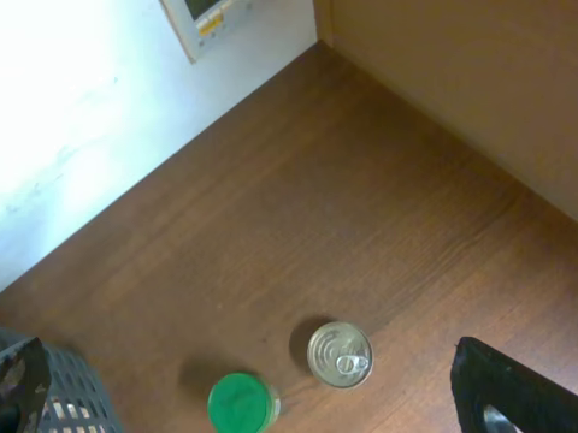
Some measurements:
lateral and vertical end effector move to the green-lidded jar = left 1.8 centimeters / down 28.2 centimeters
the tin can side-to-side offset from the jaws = right 9.9 centimeters
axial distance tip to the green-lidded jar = 22.0 centimeters
